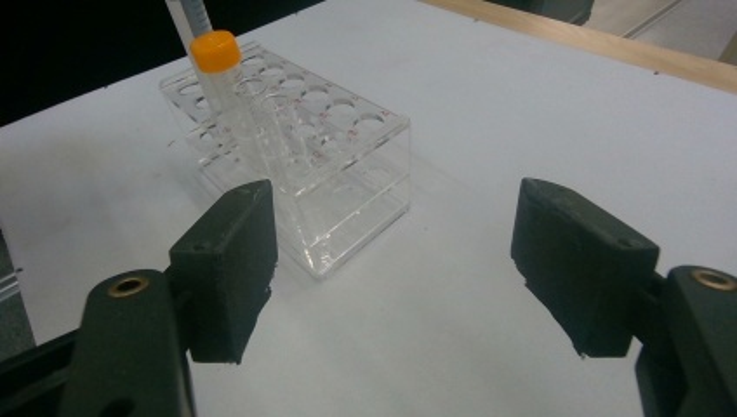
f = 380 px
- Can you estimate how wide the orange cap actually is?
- 1.9 centimeters
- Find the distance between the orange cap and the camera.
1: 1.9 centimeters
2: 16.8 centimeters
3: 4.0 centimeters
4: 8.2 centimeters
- 2: 16.8 centimeters
